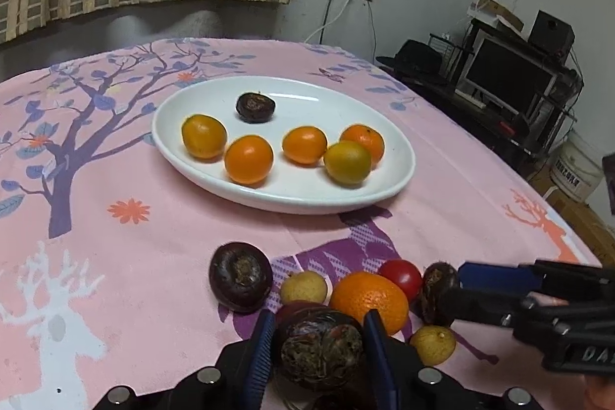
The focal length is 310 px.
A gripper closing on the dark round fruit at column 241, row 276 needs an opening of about 4cm.
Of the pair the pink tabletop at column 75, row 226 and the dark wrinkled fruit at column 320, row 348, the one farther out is the pink tabletop.
